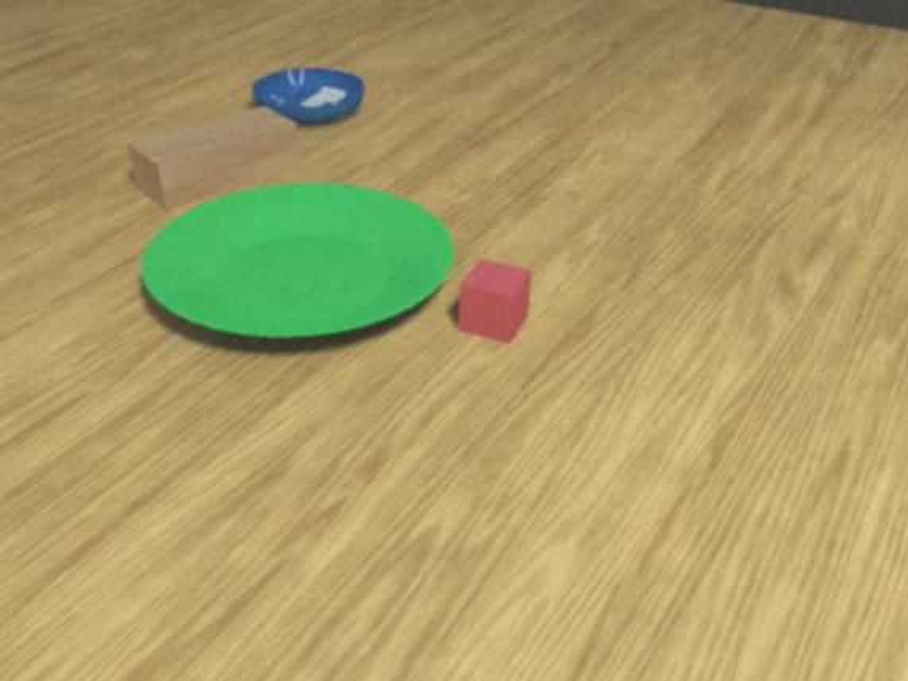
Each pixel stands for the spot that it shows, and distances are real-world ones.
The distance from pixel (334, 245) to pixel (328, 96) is 0.237 meters.
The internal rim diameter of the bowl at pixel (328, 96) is 0.082 meters.
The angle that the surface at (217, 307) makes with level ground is 25°.
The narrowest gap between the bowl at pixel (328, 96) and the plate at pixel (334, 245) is 0.122 meters.
